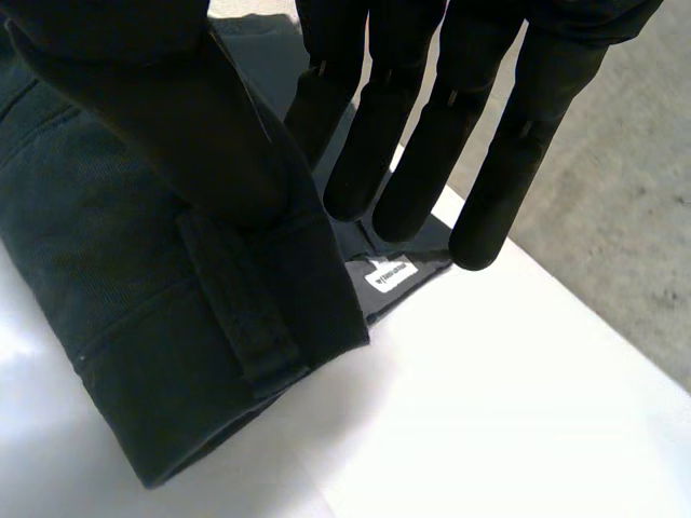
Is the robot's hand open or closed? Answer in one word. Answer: Open
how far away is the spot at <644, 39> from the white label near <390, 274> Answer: About 49 centimeters.
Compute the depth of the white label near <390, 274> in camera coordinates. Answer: About 30 centimeters.
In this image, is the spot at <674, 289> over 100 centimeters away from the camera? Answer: No.
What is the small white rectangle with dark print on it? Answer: It is a label on the dark garment.
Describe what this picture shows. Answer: A black robotic hand reaches over a folded dark garment lying on a white surface, with a grey floor beyond it.
